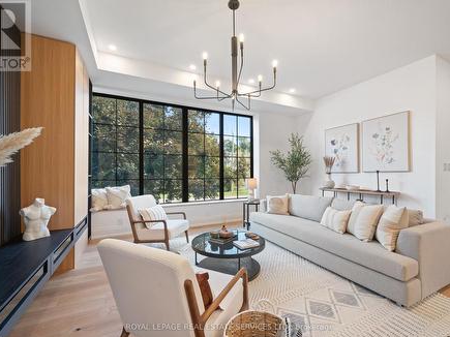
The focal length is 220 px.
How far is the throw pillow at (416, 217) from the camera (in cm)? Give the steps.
Endpoints: (410, 208), (410, 226)
Real size ≈ 18.7 cm
Size in pixels = 226 - 208 = 18 px
Distance from the camera = focal length * real size / size in pixels = 220 * 18.7 / 18 = 228.6 cm
